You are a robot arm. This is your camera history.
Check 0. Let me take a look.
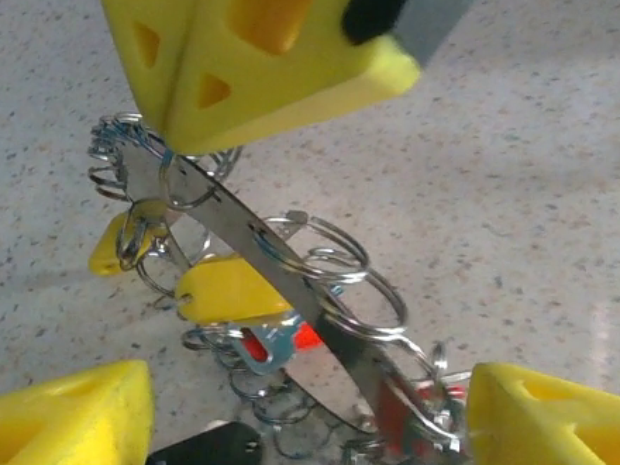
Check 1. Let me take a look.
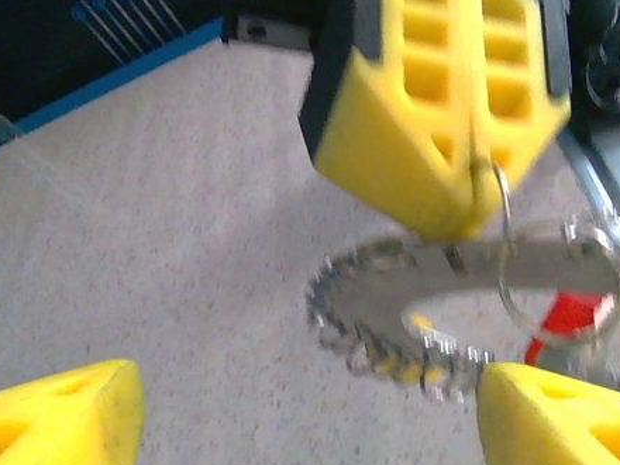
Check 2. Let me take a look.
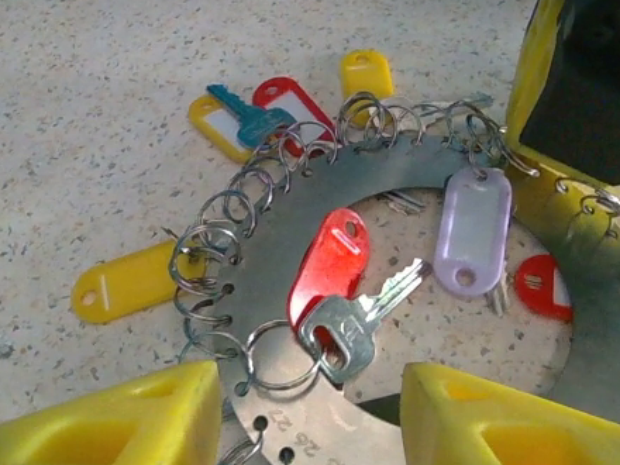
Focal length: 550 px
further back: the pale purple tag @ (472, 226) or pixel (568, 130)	pale purple tag @ (472, 226)
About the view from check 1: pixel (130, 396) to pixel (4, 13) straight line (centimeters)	79.4
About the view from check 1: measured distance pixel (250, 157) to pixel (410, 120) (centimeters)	43.3
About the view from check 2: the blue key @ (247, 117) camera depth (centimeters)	23.2
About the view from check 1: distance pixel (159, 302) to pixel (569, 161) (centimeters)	34.3
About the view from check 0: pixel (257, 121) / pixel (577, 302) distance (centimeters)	20.9
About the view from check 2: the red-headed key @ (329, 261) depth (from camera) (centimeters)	18.3
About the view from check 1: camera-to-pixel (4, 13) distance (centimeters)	70.7
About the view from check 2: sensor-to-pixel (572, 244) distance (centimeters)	18.3
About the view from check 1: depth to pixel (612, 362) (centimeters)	30.0
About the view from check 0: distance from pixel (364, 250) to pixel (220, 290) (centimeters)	8.2
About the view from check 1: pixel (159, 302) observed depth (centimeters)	48.0
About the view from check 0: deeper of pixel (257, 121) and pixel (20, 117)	pixel (20, 117)
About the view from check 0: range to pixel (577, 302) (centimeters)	23.7
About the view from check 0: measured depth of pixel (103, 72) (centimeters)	29.8
